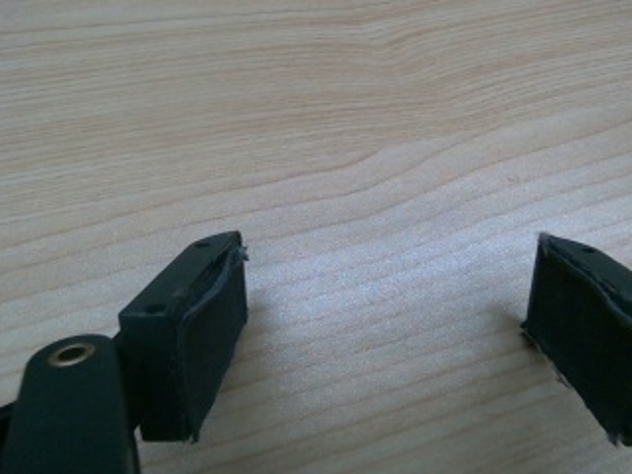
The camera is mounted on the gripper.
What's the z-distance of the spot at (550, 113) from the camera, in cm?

14.1 centimeters

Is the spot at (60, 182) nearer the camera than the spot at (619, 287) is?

no

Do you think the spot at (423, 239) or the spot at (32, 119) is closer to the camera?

the spot at (423, 239)

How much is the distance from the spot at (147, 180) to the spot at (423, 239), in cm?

8.3 centimeters

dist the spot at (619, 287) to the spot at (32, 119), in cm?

16.7 centimeters

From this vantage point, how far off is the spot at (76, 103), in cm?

14.6 centimeters

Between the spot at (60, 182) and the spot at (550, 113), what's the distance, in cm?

15.8 centimeters

